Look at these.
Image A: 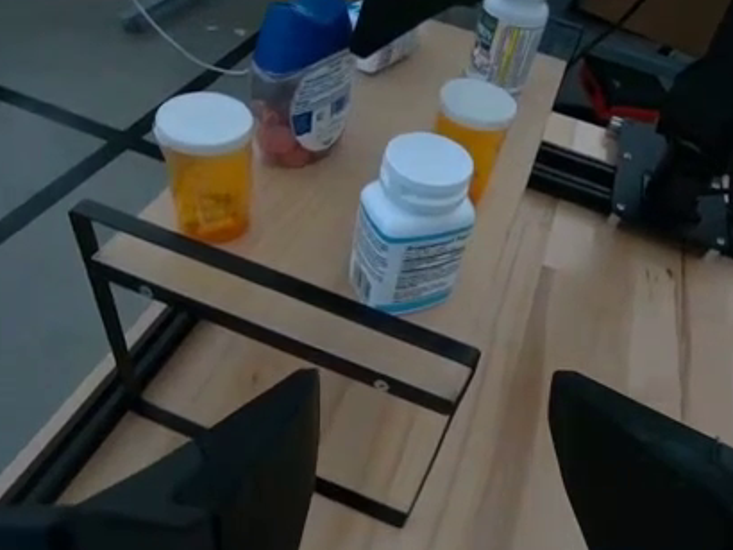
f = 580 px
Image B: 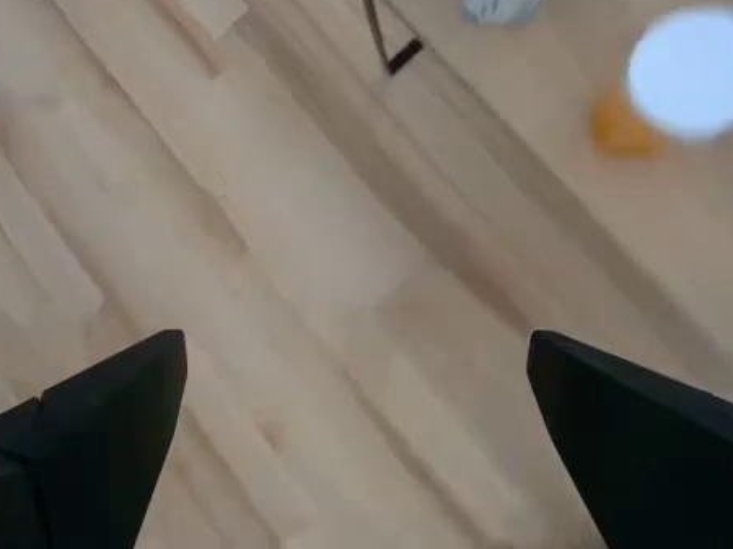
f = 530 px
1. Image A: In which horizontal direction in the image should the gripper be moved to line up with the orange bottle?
left
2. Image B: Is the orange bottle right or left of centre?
right
